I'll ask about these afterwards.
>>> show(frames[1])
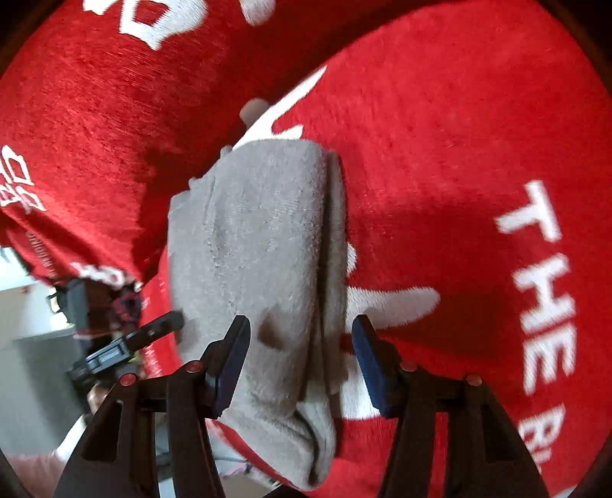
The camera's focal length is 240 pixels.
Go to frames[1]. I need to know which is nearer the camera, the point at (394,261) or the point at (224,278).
the point at (394,261)

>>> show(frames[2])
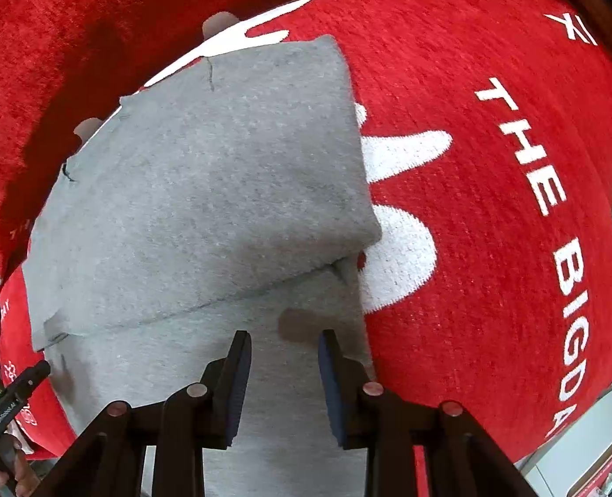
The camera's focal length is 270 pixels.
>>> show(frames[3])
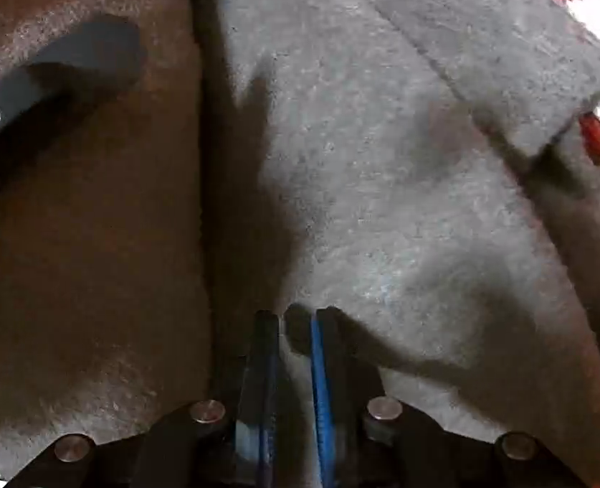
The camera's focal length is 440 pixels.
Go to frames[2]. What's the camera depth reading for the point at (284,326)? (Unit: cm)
15.8 cm

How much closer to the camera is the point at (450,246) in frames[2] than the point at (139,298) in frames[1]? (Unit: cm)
55.9 cm

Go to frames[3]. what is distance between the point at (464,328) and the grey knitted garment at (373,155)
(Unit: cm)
5.0 cm

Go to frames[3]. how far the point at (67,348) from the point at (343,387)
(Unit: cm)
7.0 cm

